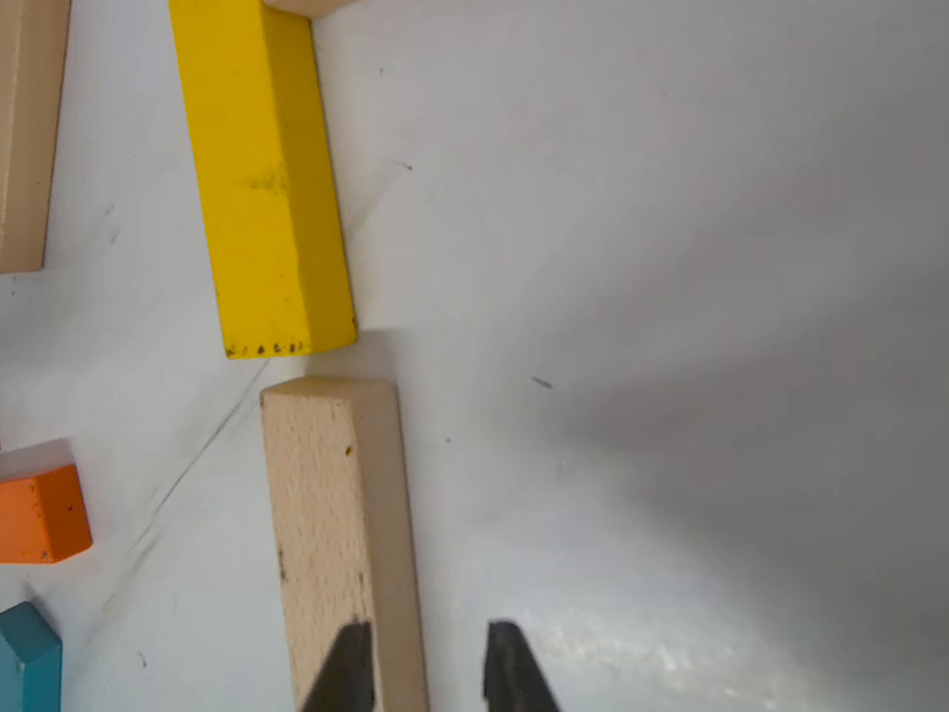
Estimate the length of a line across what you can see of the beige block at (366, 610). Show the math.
Actual span ~ 3.0 cm
Edges: (285, 620), (418, 605)
Span in the image = sqrt((418 - 285)**2 + (620 - 605)**2) = 134 px
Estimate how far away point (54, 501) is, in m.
0.220
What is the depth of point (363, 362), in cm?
14.1
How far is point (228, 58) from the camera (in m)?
0.134
